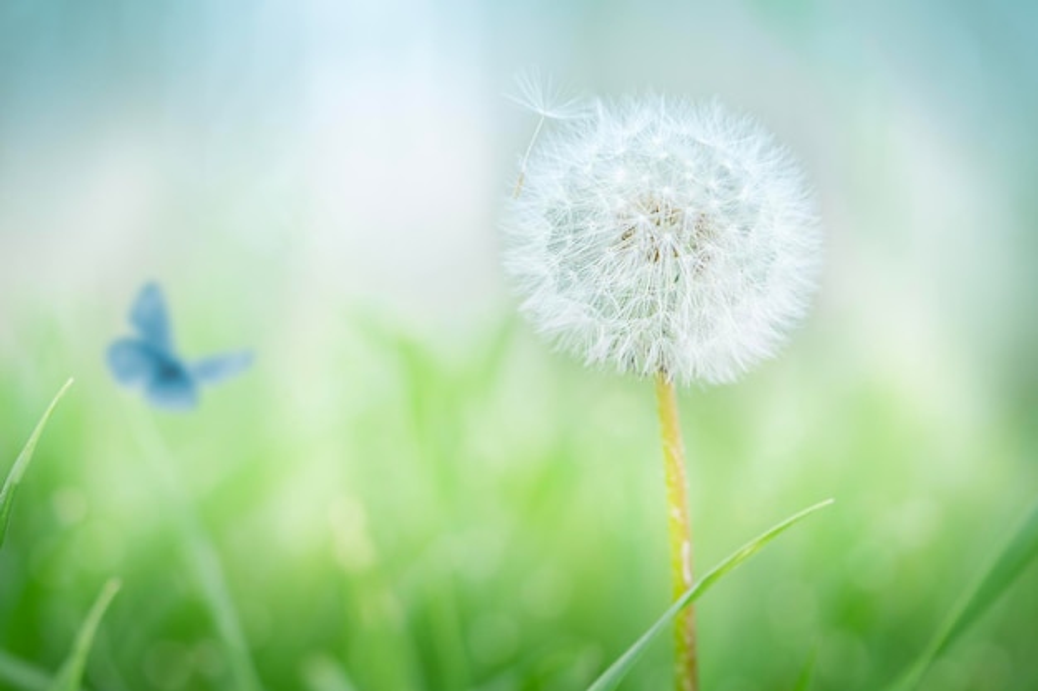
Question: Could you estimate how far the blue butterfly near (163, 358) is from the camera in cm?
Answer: 34.5

